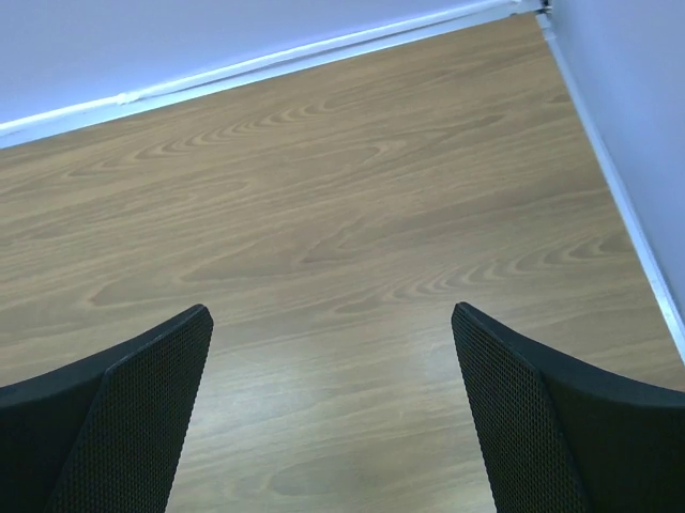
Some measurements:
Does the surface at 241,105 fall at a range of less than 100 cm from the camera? yep
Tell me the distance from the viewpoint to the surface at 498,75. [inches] 18.4 in
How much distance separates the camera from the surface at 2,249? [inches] 19.6 in
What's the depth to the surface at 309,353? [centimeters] 40.3 cm
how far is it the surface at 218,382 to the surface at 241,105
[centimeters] 32.1 cm
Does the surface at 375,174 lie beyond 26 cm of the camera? yep
